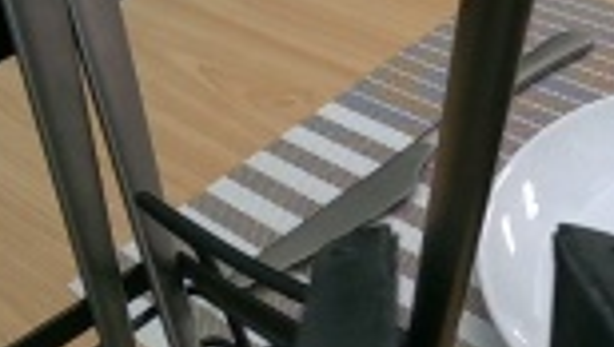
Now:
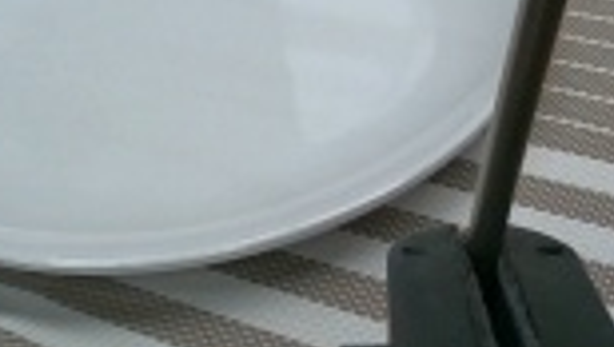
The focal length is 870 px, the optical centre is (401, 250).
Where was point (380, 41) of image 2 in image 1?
out of view
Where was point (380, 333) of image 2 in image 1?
out of view
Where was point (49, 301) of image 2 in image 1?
out of view
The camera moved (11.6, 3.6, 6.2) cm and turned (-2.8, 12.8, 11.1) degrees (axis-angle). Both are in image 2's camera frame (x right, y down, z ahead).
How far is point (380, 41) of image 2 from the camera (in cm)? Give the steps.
Same point in image 1: out of view, so can't triangulate
Depth by eye ≈ 25.6 cm
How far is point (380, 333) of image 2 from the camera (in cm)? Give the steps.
Same point in image 1: out of view, so can't triangulate
Depth by eye ≈ 19.2 cm
